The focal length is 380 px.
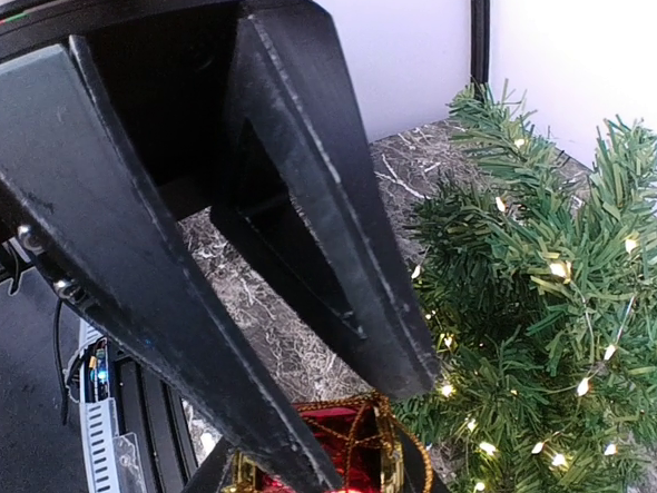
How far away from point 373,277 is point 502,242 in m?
0.100

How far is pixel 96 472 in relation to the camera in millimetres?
292

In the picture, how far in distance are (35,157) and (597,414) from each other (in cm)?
18.6

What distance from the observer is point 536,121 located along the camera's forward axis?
0.665 meters

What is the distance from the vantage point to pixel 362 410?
3.12 inches

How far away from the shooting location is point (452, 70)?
72.2 cm

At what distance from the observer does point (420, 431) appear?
181mm

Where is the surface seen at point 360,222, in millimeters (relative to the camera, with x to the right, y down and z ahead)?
(5, -4, 60)

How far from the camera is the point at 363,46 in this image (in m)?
0.611

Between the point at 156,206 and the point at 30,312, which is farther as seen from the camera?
the point at 30,312

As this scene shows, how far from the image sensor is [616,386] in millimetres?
115

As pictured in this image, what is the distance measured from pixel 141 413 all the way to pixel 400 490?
1.220ft

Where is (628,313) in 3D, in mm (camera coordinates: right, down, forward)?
(114, 25, 112)

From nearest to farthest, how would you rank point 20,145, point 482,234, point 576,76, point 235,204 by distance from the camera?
point 20,145 < point 235,204 < point 482,234 < point 576,76

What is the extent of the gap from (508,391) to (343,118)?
115 millimetres

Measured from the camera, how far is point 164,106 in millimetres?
68

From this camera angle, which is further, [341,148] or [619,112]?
[619,112]

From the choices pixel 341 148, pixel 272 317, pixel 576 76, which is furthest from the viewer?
pixel 576 76

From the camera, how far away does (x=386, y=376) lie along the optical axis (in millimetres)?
67

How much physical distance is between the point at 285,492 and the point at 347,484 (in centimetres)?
1.3

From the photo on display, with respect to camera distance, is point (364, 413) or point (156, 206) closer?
point (156, 206)

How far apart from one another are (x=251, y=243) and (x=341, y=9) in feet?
1.990

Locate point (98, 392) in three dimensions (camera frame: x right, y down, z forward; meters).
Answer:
(-0.265, 0.170, 0.364)
